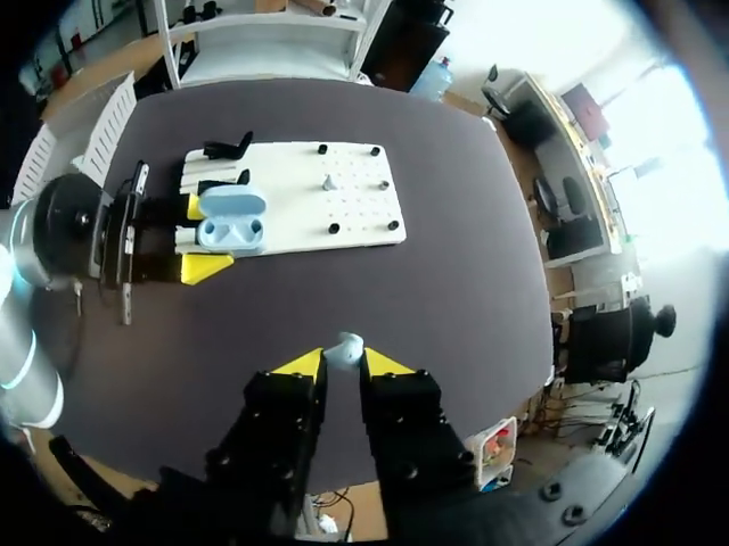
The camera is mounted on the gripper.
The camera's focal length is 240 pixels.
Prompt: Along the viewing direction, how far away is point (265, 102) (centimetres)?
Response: 31.7 cm.

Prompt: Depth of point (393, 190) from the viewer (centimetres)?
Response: 33.0 cm.

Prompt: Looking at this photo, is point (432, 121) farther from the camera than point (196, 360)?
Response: Yes.

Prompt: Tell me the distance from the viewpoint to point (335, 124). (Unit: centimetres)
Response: 34.1 cm.

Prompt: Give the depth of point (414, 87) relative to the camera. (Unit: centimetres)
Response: 134.5 cm.

